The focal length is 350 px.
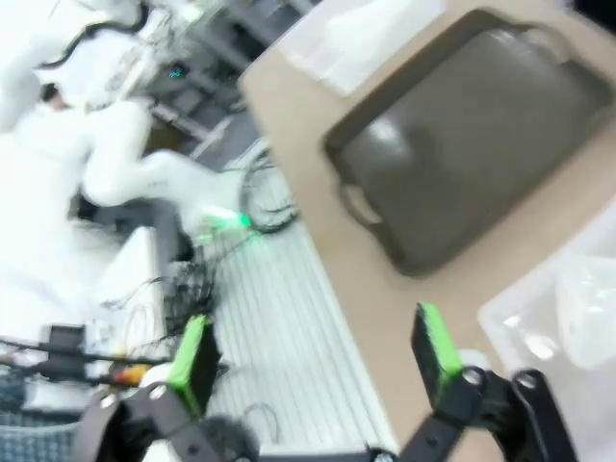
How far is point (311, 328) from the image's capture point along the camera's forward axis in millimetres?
660

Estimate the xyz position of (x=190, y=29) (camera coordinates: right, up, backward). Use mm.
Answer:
(-784, 1401, -1941)

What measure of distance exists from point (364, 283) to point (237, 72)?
2.56 m

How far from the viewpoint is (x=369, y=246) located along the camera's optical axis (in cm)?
47.4

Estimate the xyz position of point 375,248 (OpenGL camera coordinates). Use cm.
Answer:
(9.2, -1.2, -46.5)

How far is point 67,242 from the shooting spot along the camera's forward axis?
2.42 m

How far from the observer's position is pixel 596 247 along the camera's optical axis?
0.919 feet

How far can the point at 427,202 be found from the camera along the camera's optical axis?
0.43 m

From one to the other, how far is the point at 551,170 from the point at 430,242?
0.18 meters

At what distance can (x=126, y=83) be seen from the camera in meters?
2.14

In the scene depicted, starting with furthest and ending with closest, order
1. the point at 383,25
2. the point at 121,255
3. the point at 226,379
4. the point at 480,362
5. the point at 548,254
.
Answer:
the point at 121,255 → the point at 226,379 → the point at 383,25 → the point at 548,254 → the point at 480,362

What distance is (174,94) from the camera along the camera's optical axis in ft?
9.45

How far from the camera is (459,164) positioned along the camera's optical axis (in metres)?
0.42

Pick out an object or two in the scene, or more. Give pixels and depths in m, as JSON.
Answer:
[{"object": "flask", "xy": [589, 306], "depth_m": 0.241}, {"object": "dark brown handled tray", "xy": [462, 135], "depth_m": 0.423}]

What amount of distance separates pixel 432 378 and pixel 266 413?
2.173 feet

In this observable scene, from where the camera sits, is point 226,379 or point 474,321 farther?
point 226,379

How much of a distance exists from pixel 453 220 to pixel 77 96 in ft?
8.62

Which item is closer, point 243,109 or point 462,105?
point 462,105
